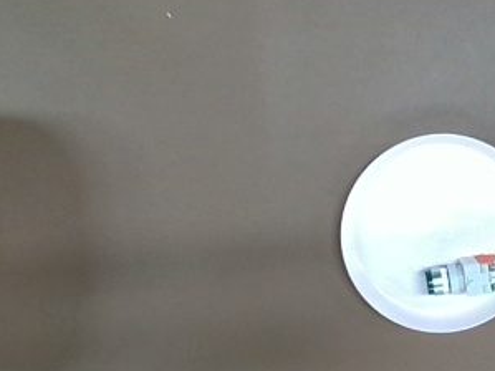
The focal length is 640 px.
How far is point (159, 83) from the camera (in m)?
0.593
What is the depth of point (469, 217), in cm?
59.5
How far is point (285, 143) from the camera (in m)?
0.597
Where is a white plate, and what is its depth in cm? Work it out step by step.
Position in the image: (442, 197)
Endpoints: (442, 134), (442, 332)
Apparent span = 332 - 134 = 198 px
Physical span: about 18.3 cm
Depth = focal length * physical span / apparent span = 640 * 18.3 / 198 = 59.2 cm
